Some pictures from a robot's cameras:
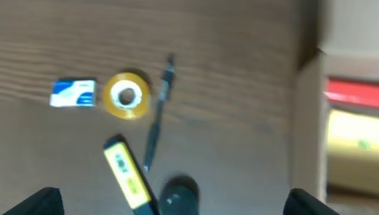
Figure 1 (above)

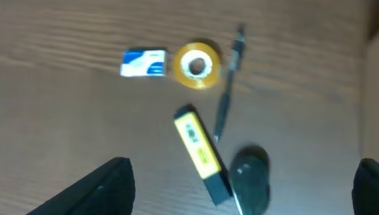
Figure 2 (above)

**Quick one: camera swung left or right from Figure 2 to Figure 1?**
right

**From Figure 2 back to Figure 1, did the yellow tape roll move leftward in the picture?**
yes

